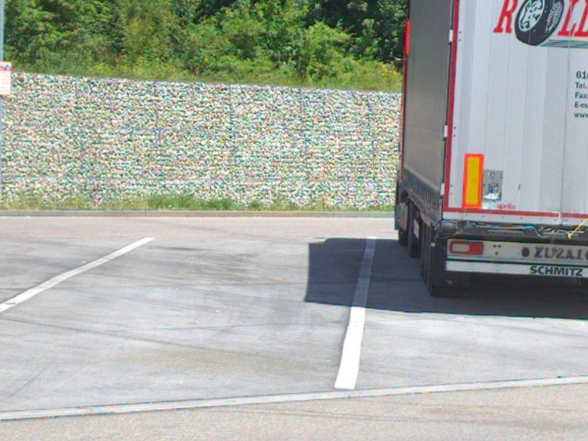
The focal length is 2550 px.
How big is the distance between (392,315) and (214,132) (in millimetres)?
26497

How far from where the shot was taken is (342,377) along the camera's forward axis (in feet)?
65.3

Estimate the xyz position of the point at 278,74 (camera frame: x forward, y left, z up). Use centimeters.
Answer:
(5666, 34, 323)

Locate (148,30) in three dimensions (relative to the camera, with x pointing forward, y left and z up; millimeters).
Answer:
(54403, 3084, 3993)

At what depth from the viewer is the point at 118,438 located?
15.1 meters

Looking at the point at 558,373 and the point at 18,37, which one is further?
the point at 18,37

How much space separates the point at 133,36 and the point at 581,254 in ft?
94.0

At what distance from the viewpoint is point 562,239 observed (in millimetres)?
30107

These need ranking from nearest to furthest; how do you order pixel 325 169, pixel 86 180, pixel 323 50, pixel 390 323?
pixel 390 323
pixel 86 180
pixel 325 169
pixel 323 50

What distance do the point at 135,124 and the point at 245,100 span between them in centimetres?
306

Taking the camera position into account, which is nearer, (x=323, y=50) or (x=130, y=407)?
(x=130, y=407)

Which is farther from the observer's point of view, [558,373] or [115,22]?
[115,22]

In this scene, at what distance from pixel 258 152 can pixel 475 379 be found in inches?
1316

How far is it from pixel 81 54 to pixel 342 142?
6183mm

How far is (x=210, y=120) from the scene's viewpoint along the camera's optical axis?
52.5 meters

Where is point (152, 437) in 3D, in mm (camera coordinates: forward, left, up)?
(15146, 837, -1277)

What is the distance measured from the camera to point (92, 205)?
159 feet

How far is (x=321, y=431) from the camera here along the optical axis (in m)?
15.6

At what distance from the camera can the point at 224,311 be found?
25695mm

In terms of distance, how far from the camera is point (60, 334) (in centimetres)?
2239

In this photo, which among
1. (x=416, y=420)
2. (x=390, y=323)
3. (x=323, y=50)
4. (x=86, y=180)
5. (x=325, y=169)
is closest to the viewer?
(x=416, y=420)

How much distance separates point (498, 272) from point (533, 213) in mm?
3038

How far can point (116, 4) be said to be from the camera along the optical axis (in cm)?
5384
